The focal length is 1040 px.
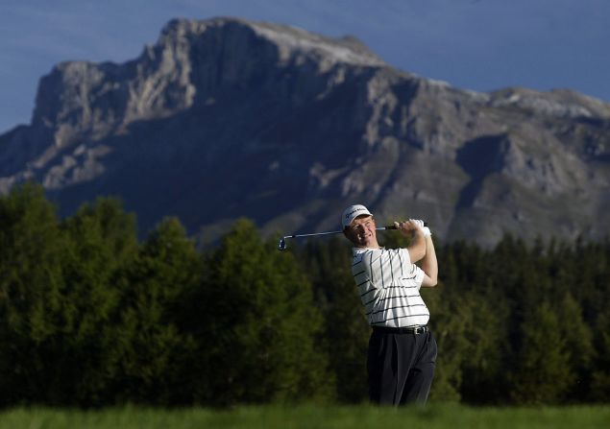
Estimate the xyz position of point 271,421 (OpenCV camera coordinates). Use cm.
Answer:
(-29, 181, 910)

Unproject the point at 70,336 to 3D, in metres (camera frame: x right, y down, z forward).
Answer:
(-14.51, 7.55, 64.62)

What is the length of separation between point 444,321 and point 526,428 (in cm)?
6744

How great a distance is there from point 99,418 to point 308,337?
58.5 metres

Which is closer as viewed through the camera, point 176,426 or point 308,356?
point 176,426

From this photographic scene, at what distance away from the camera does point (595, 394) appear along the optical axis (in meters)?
74.7

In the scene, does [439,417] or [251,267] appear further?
[251,267]

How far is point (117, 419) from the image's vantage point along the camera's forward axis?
951 cm

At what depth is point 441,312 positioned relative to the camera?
7581cm

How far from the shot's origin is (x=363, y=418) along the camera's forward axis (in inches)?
371

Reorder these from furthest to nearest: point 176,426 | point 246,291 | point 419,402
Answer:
1. point 246,291
2. point 419,402
3. point 176,426

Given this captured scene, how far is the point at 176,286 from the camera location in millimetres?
66438

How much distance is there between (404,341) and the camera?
44.1 ft

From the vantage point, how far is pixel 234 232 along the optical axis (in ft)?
230

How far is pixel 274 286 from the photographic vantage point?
66.4m

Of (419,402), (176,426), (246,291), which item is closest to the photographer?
(176,426)

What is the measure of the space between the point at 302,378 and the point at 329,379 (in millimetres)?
2343

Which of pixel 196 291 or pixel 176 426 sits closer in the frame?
pixel 176 426

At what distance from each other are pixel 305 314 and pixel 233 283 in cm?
646

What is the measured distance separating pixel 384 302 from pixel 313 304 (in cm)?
6368

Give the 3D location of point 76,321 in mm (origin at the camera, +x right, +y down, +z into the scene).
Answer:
(-14398, 6775, 65750)

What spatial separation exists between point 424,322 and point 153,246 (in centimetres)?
5650

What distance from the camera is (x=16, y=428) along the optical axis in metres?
8.80
